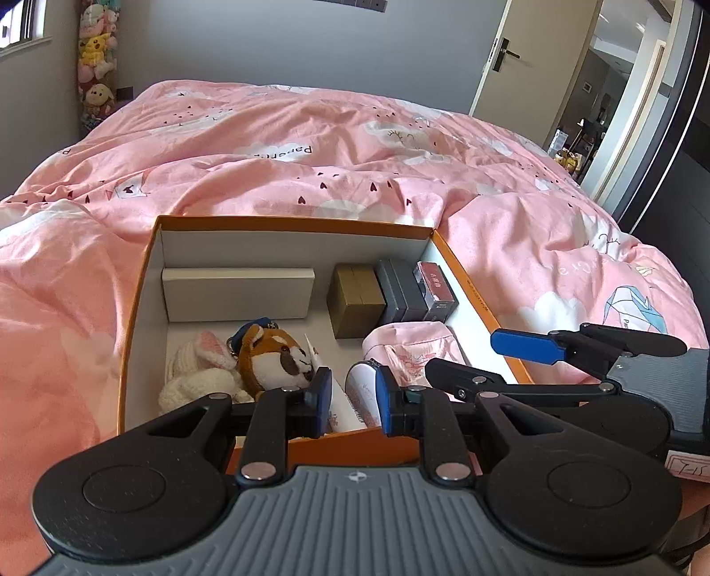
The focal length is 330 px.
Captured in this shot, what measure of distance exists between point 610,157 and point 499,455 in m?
3.630

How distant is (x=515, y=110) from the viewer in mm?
1875

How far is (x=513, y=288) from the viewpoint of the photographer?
37.9 cm

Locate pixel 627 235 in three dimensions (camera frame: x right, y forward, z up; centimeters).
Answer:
(58.1, 52.5, 13.2)

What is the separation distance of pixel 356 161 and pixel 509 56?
1844 millimetres

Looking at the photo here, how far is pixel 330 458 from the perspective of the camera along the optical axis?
7.53 inches

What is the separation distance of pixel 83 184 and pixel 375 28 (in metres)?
1.863

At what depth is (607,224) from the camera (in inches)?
20.75

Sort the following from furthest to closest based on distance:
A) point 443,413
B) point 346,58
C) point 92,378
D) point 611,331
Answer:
1. point 346,58
2. point 92,378
3. point 611,331
4. point 443,413

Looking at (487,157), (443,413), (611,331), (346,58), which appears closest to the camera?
(443,413)

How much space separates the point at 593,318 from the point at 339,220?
331 millimetres

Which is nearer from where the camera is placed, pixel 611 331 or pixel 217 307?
pixel 611 331

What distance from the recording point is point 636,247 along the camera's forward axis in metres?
0.488

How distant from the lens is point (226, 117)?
608 mm

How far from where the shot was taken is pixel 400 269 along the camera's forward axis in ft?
1.169

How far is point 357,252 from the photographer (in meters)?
0.356

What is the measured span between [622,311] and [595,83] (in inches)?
239.18

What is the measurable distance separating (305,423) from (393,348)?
0.711ft

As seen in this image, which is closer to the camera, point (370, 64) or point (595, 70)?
point (370, 64)

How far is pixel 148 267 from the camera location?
0.746 ft

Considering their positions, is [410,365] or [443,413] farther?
[410,365]

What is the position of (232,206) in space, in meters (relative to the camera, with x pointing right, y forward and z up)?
(-0.167, 0.412, 0.121)

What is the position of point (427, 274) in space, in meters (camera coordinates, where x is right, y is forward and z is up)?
(0.073, 0.339, 0.023)
